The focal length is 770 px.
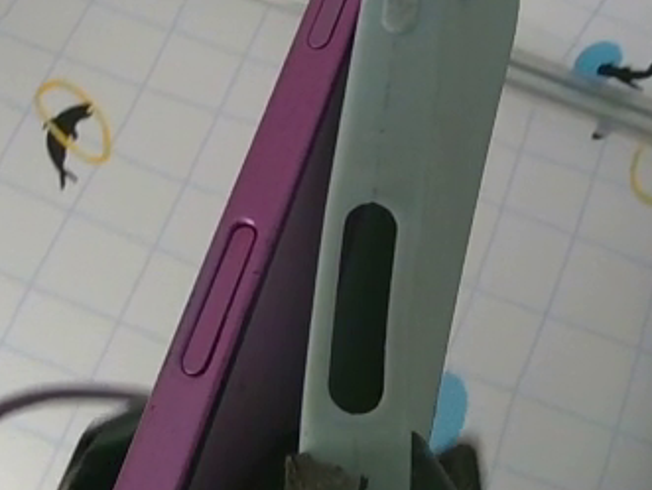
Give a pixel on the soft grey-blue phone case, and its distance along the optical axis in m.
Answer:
(422, 115), 0.087 m

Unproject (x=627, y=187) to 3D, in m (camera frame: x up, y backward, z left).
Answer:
(0.062, -0.824, -0.325)

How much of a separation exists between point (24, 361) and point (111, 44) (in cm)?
35.2

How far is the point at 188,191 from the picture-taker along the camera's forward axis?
0.816 m

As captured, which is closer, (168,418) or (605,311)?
(168,418)

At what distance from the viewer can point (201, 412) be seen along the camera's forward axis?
0.096 metres

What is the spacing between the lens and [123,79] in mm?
842

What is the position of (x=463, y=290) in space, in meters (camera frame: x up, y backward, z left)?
(-0.046, -0.796, -0.142)

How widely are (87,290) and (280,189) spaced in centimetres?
73.2

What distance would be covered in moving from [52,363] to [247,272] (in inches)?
28.85

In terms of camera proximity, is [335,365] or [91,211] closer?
[335,365]

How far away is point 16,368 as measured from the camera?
0.773 m

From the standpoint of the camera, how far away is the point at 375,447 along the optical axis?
7.9 centimetres

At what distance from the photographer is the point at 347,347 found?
82mm

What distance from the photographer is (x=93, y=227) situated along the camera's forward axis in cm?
80.6

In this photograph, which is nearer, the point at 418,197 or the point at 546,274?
the point at 418,197

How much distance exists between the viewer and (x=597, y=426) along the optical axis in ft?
2.512
